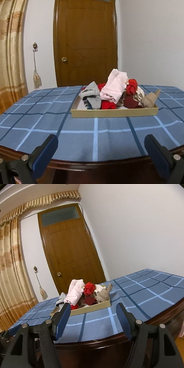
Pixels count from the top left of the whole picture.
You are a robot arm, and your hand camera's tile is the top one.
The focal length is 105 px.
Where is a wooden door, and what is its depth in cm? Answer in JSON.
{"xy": [85, 40], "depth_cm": 117.1}
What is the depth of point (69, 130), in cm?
28.1
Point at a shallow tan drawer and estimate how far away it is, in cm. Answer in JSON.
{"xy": [114, 113], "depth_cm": 33.2}
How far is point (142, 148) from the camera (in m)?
0.211
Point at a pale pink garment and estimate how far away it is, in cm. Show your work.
Pixel: (114, 88)
Edge pixels: (106, 82), (124, 92)
Apparent size = sqrt((124 - 106)^2 + (92 - 82)^2) = 21 px
Physical size: about 6.9 cm
Distance from the camera = focal length * physical size / apparent size = 105 * 6.9 / 21 = 34.5 cm
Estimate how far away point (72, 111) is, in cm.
33.3
